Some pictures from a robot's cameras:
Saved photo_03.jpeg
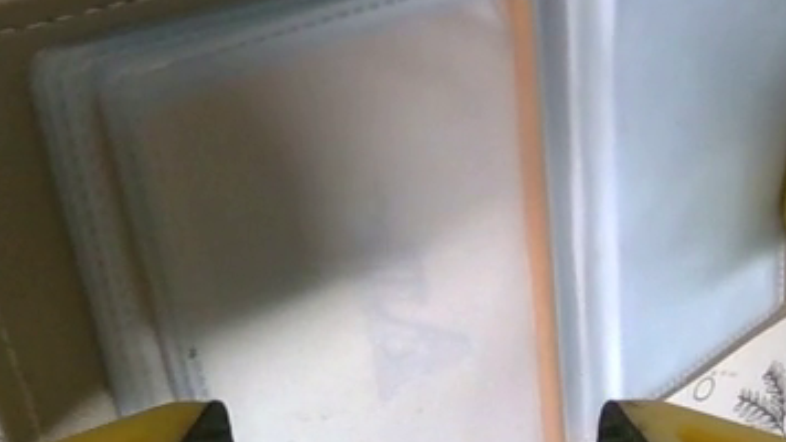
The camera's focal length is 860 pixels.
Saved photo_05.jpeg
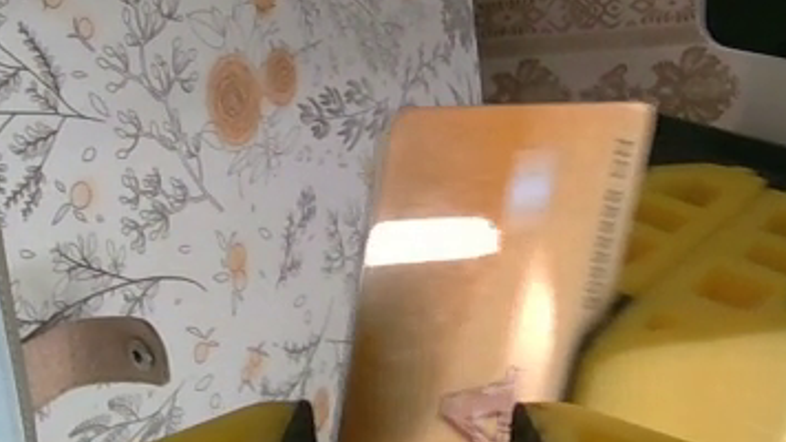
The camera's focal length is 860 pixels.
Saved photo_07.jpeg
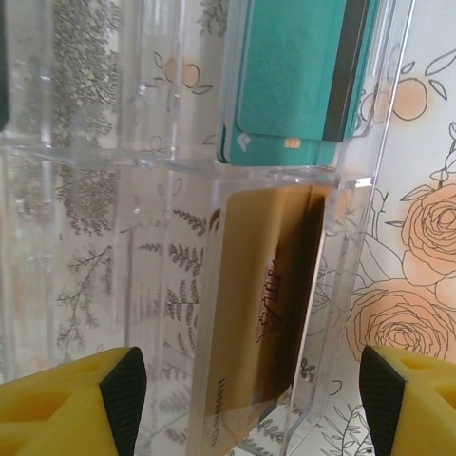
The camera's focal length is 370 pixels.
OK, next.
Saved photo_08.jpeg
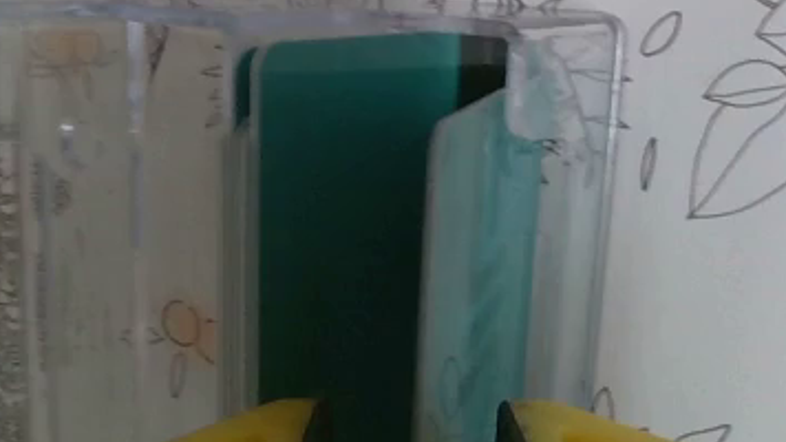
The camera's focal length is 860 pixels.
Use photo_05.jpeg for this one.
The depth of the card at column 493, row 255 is 106 millimetres.
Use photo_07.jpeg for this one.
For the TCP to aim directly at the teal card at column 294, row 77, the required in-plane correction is 11 millimetres right and 65 millimetres up.
